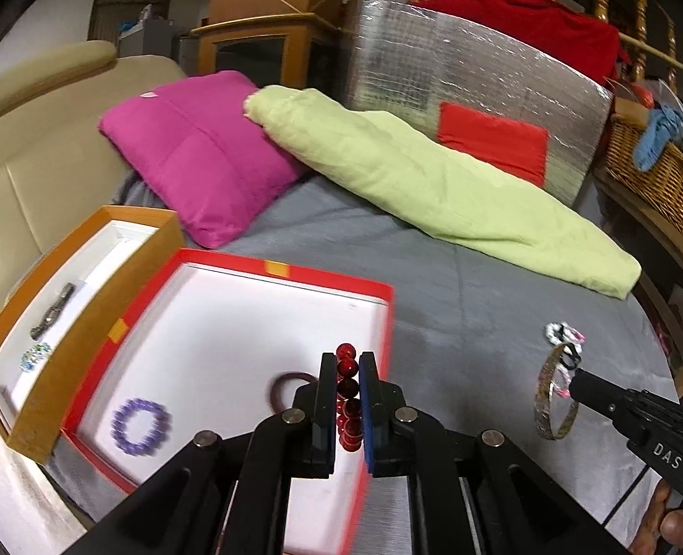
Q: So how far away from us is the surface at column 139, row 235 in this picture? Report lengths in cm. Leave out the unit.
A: 33.9
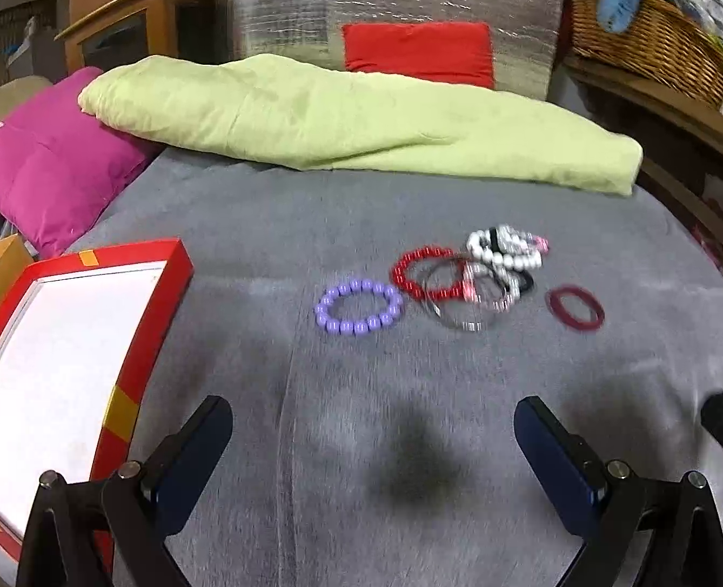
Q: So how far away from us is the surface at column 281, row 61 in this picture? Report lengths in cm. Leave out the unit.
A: 57.1
